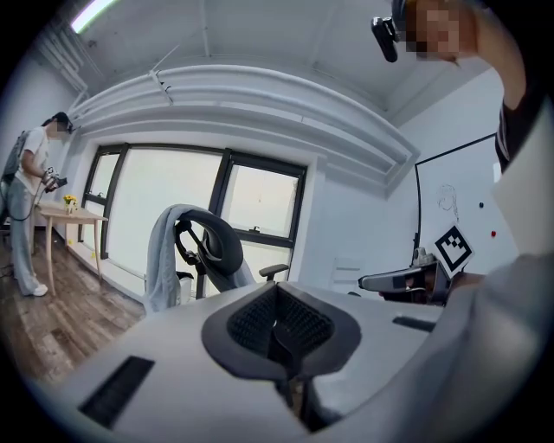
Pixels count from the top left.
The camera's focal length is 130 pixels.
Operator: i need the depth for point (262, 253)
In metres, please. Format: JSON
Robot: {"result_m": 1.40}
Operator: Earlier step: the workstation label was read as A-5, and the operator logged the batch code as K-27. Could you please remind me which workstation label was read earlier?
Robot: The workstation label was read as A-5.
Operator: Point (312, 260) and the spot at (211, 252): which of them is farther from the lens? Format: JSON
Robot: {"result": "point (312, 260)"}
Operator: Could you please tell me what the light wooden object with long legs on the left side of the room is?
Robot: It is a small wooden table.
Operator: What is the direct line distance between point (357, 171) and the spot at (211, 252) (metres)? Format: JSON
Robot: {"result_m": 1.63}
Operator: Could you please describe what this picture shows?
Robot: A fisheye view of a white-walled room shows a dark gripper in the foreground, a chair with a grey cloth draped over it, large dark-framed windows, and a person standing by a wooden table on the left.
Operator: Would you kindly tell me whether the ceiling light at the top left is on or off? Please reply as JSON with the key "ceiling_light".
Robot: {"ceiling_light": "on"}
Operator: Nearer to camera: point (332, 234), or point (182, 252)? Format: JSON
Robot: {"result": "point (182, 252)"}
